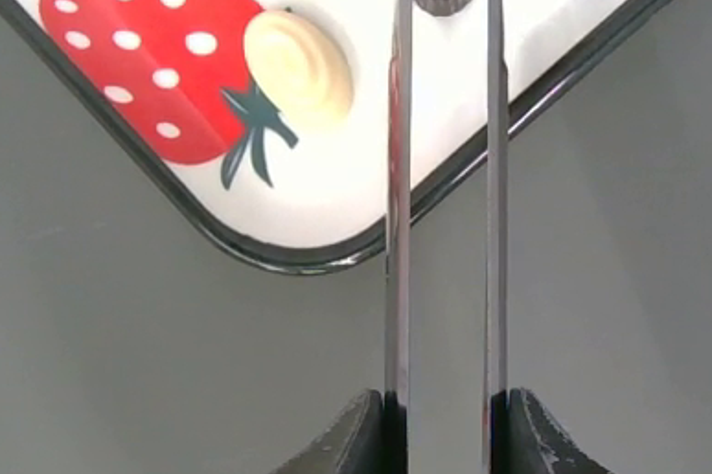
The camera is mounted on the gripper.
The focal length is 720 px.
<question>To put the cream swirl where the strawberry tray @ (144, 0) is, should it go right or left in the photo?
Options: left | right</question>
<answer>left</answer>
<question>Is the gripper opening of 0.061 meters too narrow to fit around the cream swirl?
Options: No | Yes</question>
<answer>No</answer>
